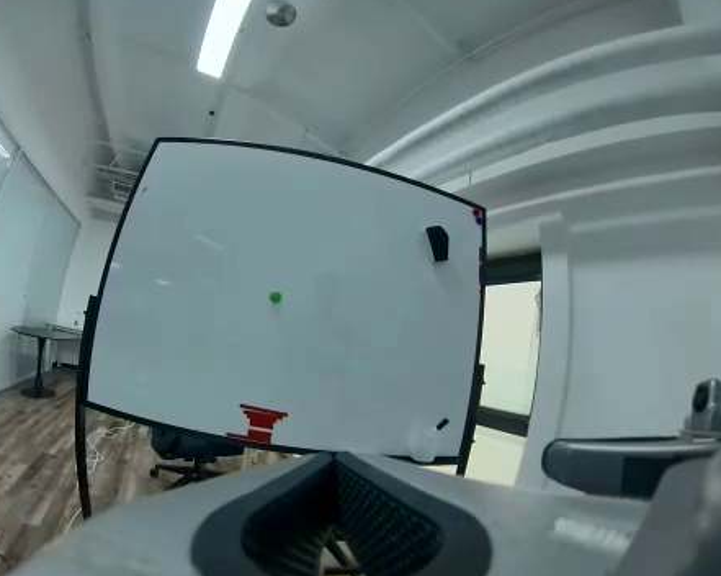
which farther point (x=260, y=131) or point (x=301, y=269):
point (x=260, y=131)
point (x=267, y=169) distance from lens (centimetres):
70.0
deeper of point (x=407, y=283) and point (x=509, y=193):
point (x=509, y=193)
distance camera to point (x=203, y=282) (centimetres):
57.7
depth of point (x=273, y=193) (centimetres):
68.7
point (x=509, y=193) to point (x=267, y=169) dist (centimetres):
97.6
